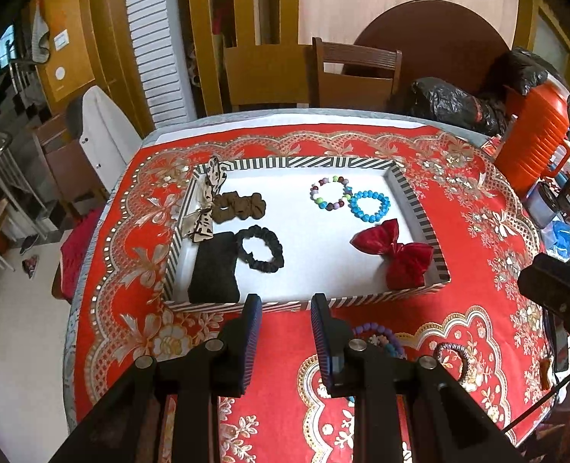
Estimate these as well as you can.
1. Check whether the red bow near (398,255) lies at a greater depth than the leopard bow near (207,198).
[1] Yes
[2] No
[2] No
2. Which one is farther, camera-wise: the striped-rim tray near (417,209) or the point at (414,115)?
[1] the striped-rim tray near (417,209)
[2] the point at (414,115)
[2] the point at (414,115)
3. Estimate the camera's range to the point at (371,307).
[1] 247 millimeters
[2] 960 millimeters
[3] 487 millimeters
[1] 247 millimeters
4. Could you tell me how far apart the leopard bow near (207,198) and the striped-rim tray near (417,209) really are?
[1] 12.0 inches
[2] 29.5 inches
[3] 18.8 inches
[1] 12.0 inches
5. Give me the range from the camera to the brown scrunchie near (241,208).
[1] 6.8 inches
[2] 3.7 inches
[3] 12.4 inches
[3] 12.4 inches
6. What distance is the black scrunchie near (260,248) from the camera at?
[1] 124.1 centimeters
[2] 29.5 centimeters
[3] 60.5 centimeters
[2] 29.5 centimeters
